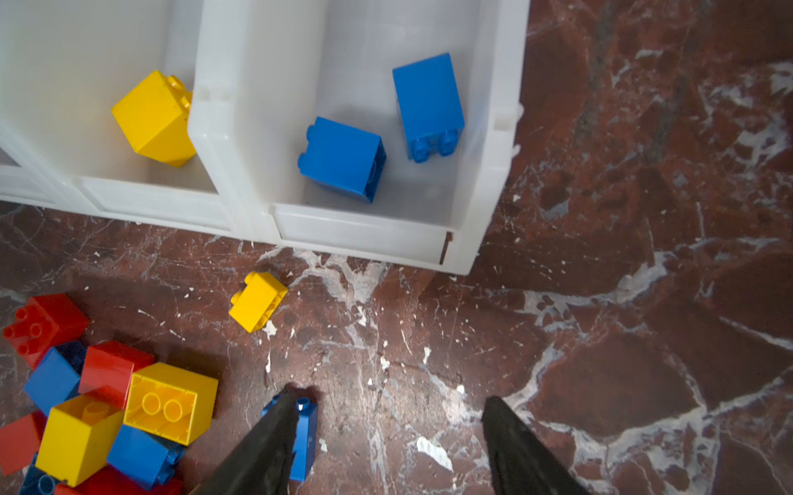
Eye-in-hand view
Is the yellow brick at <172, 394> positioned on the right or on the left of the blue lego at <433, 122>, as seen in the image?
left

In terms of width, is the blue lego at <433, 122> smaller than 17 mm? (Y/N)
N

Against the red lego at <111, 365>, is the blue lego at <433, 122> down or up in the picture?
up

The direction from the blue lego at <433, 122> to the yellow brick at <172, 394> in the image: down or up?
down

If we moved the red lego at <111, 365> instead of the camera, which way sideways would it need to go to be horizontally centred in the photo?
right

